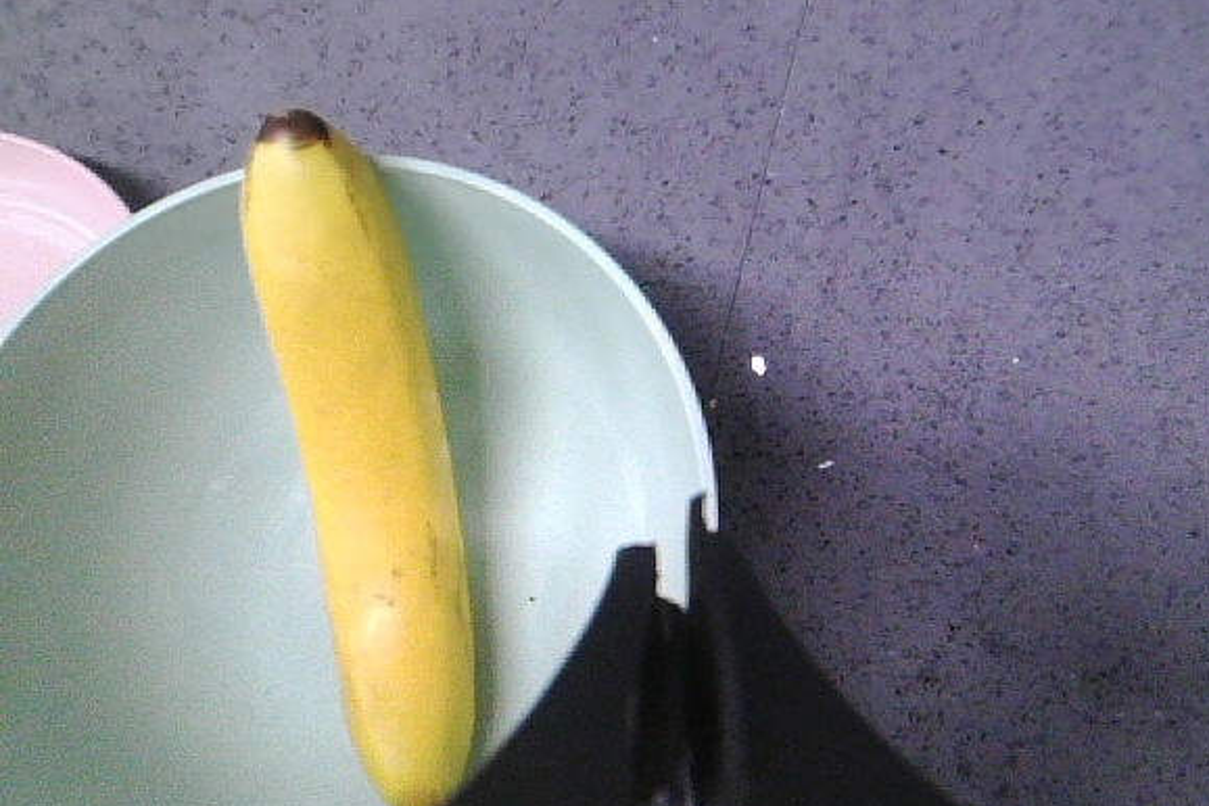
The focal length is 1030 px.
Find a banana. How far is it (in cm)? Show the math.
Location: (330, 274)
Opposite edges: (307, 481), (448, 450)
Apparent size = √((448 - 307)² + (481 - 450)²) = 144 px
Actual size ≈ 3.7 cm
Distance from the camera = focal length × actual size / apparent size = 1030 × 3.7 / 144 = 26.5 cm
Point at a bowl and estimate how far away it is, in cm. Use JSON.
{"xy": [174, 719], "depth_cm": 28.6}
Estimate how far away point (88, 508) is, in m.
0.29
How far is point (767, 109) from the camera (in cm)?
36.9
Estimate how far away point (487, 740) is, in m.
0.29
